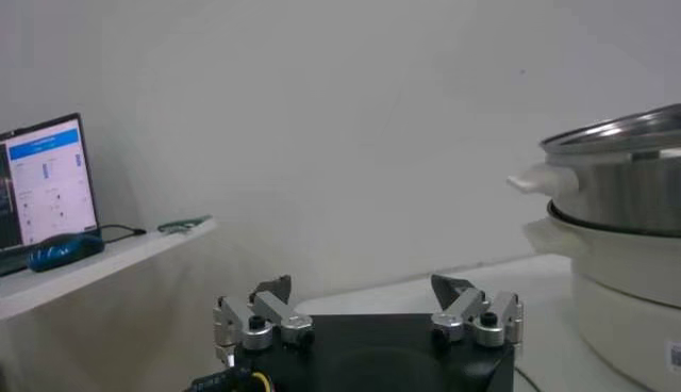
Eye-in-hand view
For the point at [250, 199] versus the point at [49, 310], closer to the camera is the point at [250, 199].
For the point at [407, 18] versus the point at [140, 326], closer to the camera is the point at [407, 18].
The point at [234, 167] lies at roughly 28.5 in from the camera.
In camera coordinates, the lit screen at pixel [48, 181] has a depth of 27.6 in.
The z-distance from the camera to the point at [234, 56] is 27.0 in.
The camera sees the point at [271, 216] at a depth of 28.7 in.
